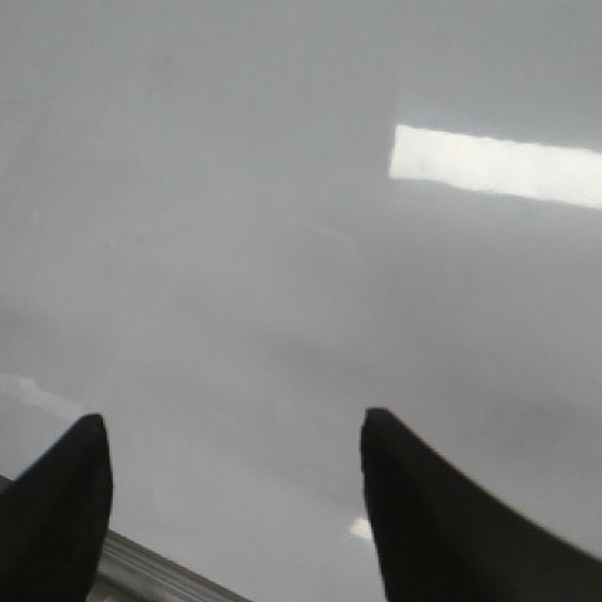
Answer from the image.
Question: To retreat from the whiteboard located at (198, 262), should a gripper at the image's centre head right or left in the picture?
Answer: Right.

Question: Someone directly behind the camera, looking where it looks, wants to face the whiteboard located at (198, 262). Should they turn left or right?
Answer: Left.

